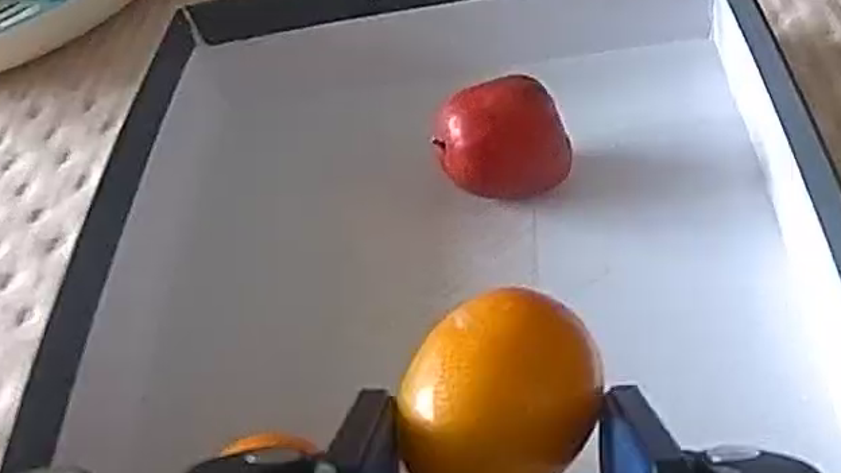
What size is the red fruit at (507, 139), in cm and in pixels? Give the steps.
Physical size ≈ 3.3 cm
Edges: (439, 162), (561, 121)
Apparent size = √((561 − 439)² + (162 − 121)²) = 129 px
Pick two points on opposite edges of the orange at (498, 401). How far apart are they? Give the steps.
Physical size ≈ 2.7 cm
Edges: (430, 333), (564, 467)
Apparent size = √((564 − 430)² + (467 − 333)²) = 190 px
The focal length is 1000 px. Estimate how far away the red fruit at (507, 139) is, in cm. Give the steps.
Depth = focal length × physical size ÷ apparent size = 1000 × 3.3 ÷ 129 = 25.6 cm
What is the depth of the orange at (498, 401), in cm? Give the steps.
Depth = focal length × physical size ÷ apparent size = 1000 × 2.7 ÷ 190 = 14.2 cm
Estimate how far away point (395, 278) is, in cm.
25.6
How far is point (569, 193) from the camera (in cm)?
27.1
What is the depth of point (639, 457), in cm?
10.7
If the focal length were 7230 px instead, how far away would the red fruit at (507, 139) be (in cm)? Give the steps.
Depth = focal length × physical size ÷ apparent size = 7230 × 3.3 ÷ 129 = 185.0 cm
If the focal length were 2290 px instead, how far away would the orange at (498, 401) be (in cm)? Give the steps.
Depth = focal length × physical size ÷ apparent size = 2290 × 2.7 ÷ 190 = 32.5 cm
